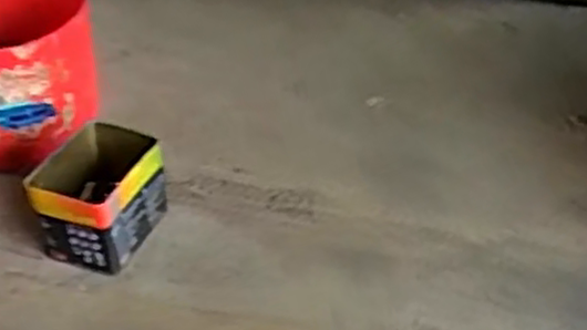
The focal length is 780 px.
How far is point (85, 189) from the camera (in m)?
0.843
